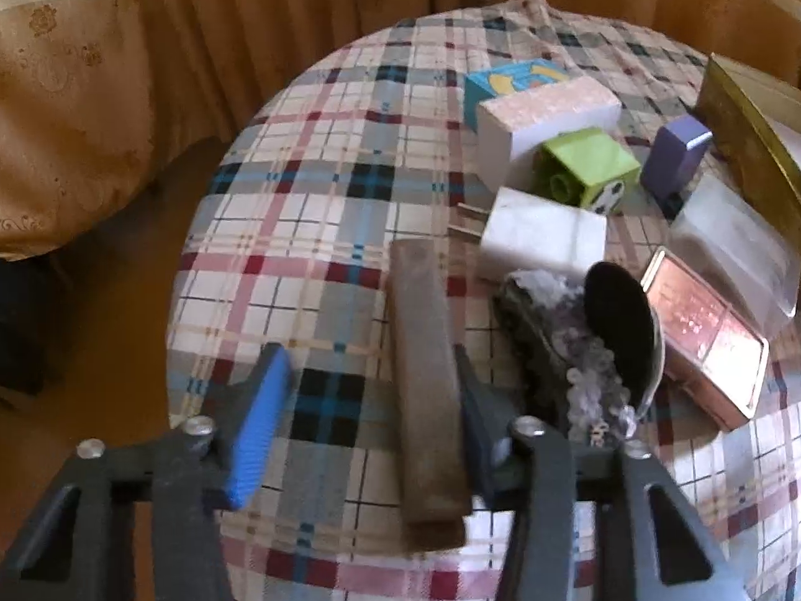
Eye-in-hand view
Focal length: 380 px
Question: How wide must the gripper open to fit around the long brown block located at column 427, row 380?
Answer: 1.8 cm

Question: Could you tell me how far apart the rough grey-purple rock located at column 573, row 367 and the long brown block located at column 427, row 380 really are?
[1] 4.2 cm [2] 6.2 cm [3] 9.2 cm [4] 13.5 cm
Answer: [1]

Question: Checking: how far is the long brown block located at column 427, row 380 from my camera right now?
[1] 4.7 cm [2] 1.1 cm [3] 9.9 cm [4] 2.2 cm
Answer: [3]

